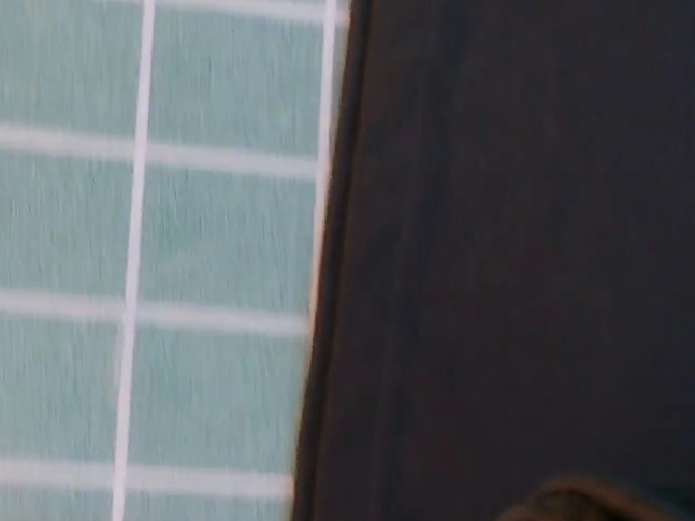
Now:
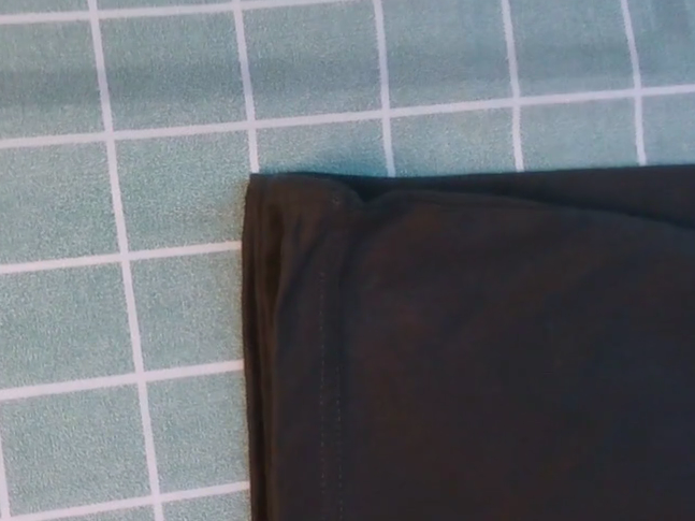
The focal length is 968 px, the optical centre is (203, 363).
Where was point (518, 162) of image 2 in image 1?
out of view
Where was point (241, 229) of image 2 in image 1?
out of view
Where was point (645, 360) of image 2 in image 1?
out of view
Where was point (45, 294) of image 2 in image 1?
out of view
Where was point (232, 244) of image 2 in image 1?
out of view
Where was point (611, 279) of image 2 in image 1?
out of view
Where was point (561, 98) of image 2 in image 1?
out of view
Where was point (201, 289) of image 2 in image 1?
out of view
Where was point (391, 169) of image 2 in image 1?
out of view
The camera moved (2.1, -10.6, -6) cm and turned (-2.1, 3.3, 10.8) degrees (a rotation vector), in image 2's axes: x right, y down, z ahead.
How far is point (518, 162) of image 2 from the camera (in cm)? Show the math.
Match in image 1: out of view, so can't triangulate
Estimated depth ≈ 34.6 cm
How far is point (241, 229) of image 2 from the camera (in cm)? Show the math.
Match in image 1: out of view, so can't triangulate
Estimated depth ≈ 32.0 cm
